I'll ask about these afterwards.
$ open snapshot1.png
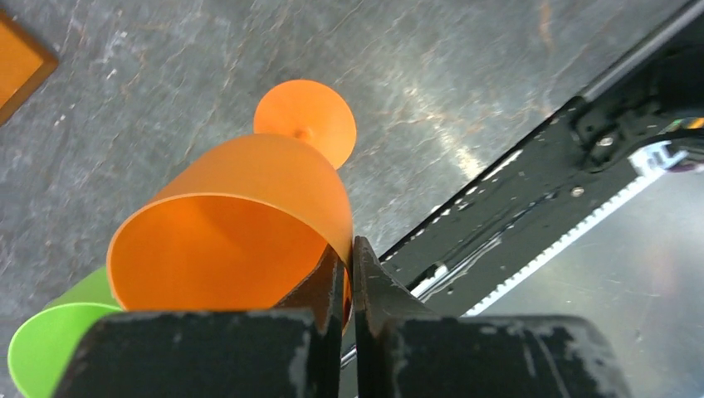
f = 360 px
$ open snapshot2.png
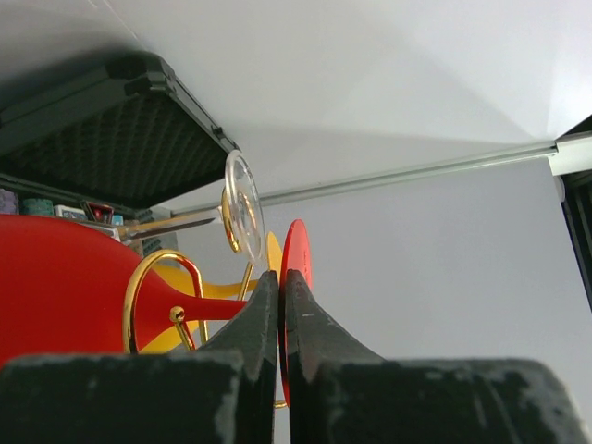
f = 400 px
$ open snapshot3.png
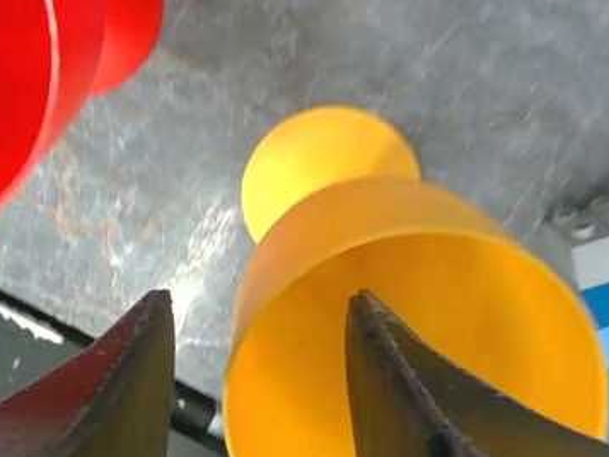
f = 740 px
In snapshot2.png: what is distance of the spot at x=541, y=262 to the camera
That's 36 inches.
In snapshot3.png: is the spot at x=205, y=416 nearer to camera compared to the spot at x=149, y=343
no
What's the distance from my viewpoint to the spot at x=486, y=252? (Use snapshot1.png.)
I'd estimate 15 inches.
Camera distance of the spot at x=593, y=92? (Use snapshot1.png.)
The camera is 13 inches from the spot at x=593, y=92.
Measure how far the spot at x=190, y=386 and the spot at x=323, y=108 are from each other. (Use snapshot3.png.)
approx 6 inches
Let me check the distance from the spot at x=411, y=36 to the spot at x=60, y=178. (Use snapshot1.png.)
My estimate is 13 inches.
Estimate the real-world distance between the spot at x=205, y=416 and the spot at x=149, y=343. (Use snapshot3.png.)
That's roughly 10 inches.
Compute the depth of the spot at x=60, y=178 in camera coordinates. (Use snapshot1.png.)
I'd say 12 inches.
